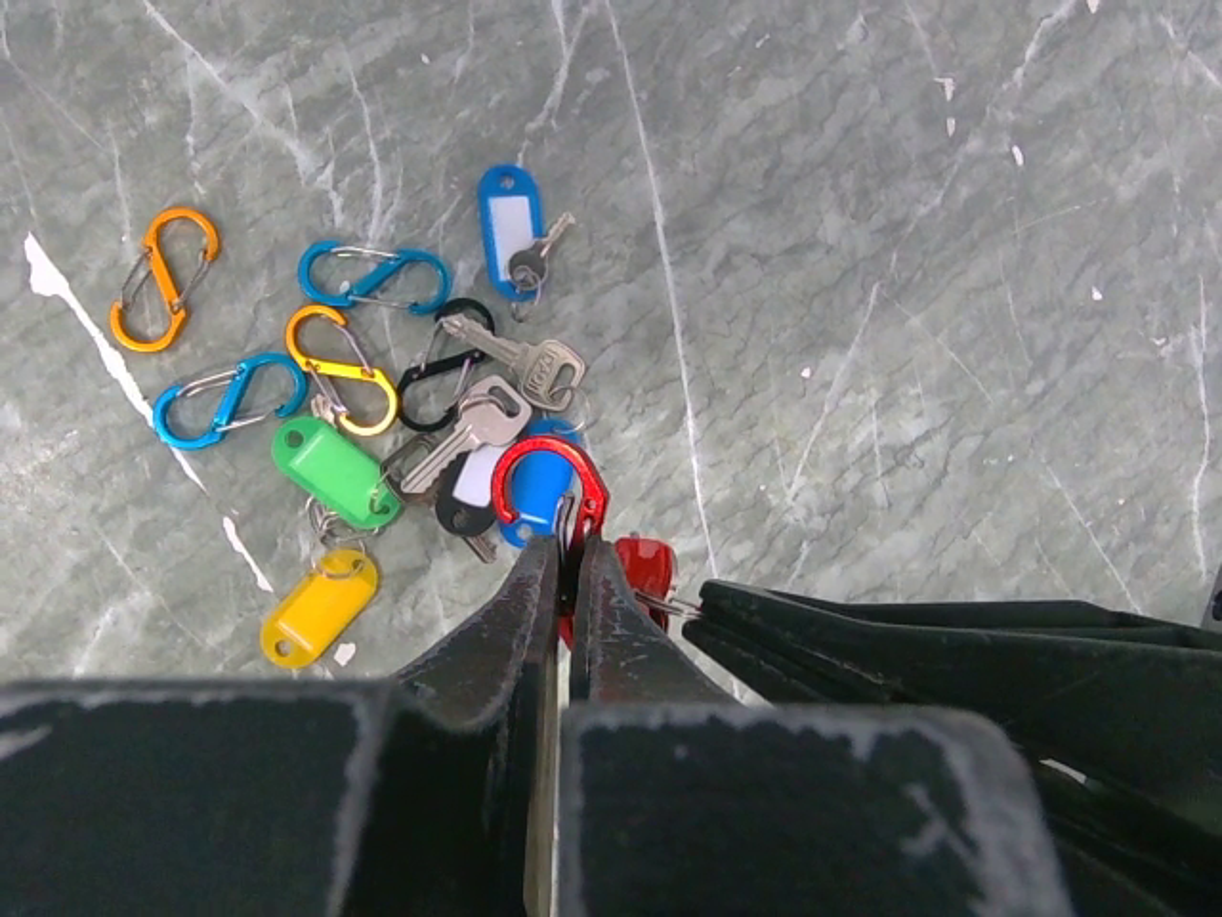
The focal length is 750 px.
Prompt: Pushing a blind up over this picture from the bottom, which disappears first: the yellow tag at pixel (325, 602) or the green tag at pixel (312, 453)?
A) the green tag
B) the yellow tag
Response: B) the yellow tag

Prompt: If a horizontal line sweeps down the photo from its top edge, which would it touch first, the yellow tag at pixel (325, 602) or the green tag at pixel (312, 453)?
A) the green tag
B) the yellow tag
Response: A) the green tag

